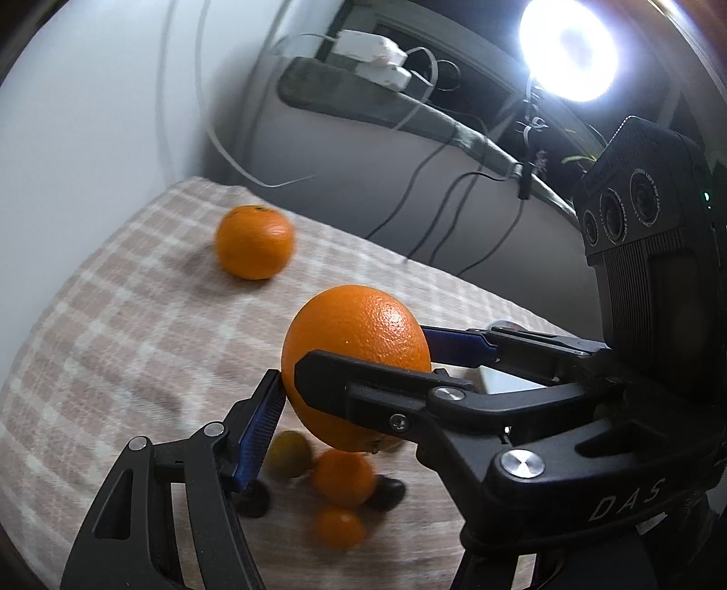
Does the surface at (418, 185) lie farther from the camera than the surface at (236, 412)?
yes
Which is at less depth: the surface at (346, 328) or the surface at (191, 195)? Answer in a sentence.
Of the two, the surface at (346, 328) and the surface at (191, 195), the one nearest the camera is the surface at (346, 328).
Is the surface at (541, 364) nearer than 24 cm to the camera or not?
yes
Distance from camera to the surface at (479, 163) minus distance to the surface at (147, 414): what is it (centimetres)? Answer in a sentence.
Seen from the camera, the surface at (479, 163) lies further off than the surface at (147, 414) by about 26.6 cm.
